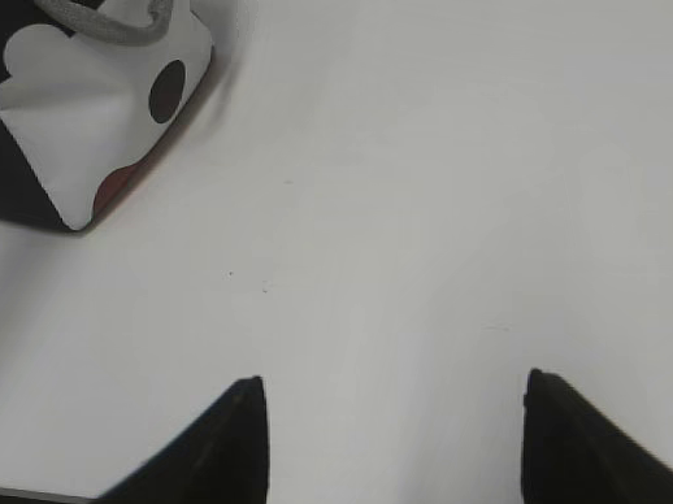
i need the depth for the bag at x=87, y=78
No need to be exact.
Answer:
Approximately 40 cm.
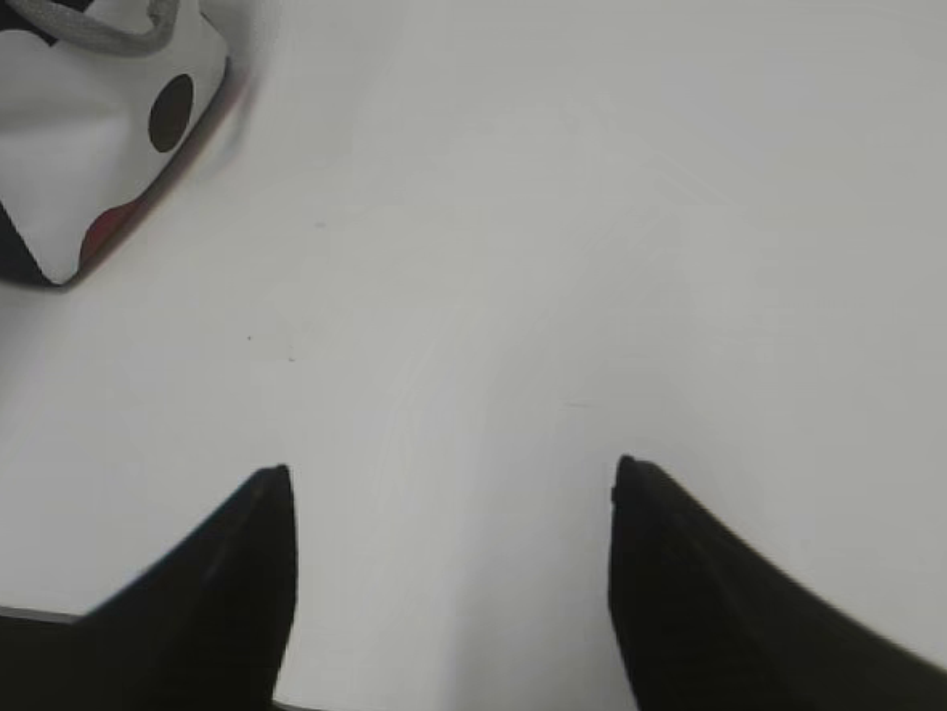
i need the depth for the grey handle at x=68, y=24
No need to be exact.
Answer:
Approximately 36 cm.
